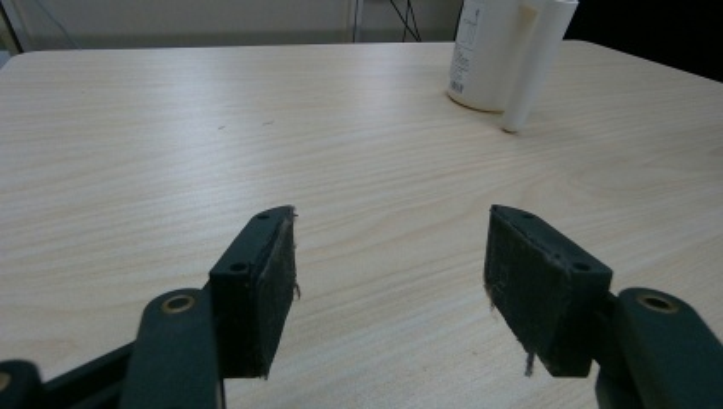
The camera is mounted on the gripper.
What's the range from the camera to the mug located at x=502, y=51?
29.5 cm from the camera.
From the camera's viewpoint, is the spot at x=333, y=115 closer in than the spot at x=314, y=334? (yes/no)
no
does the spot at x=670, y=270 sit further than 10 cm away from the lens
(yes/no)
yes
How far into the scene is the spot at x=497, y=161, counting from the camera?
Somewhere near 26.1 cm.
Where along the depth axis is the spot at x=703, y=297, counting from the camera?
Approximately 17.6 cm.
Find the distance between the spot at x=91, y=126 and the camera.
Looks like 23.9 cm.
